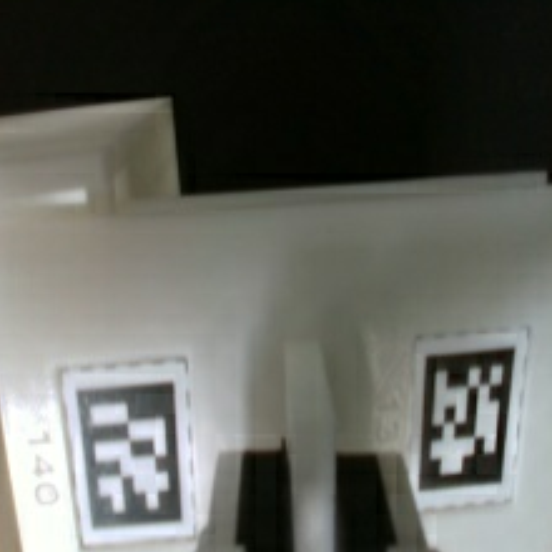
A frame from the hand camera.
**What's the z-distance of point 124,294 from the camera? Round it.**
approx. 8 centimetres

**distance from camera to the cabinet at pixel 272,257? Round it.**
approx. 8 centimetres

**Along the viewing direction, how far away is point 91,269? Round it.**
approx. 8 centimetres

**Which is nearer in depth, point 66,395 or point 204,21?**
point 66,395

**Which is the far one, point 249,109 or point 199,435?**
point 249,109

